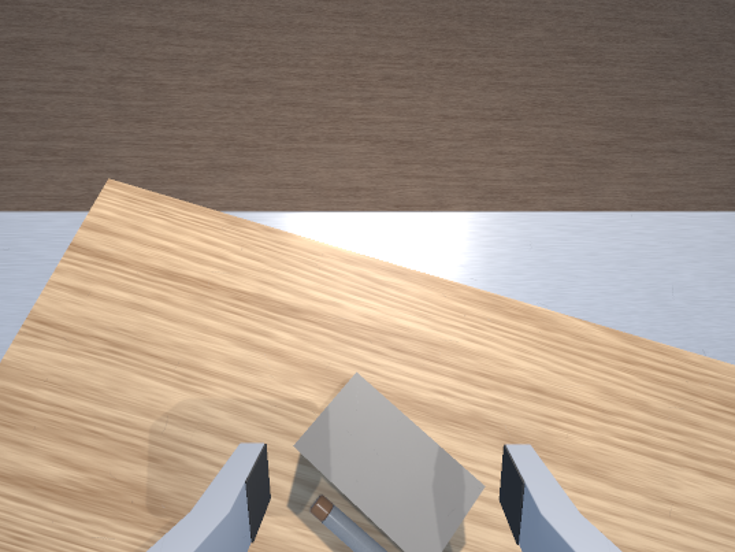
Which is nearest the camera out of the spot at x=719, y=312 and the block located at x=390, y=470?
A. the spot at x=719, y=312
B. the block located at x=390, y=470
B
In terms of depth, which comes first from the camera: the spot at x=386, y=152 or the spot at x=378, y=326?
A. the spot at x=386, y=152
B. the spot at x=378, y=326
B
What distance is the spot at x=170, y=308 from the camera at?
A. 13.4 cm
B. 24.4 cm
B
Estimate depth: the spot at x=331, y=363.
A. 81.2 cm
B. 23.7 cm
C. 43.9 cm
B
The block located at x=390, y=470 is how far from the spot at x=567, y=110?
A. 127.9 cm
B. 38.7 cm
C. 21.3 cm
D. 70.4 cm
A
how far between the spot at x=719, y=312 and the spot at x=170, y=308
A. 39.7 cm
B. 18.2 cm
A
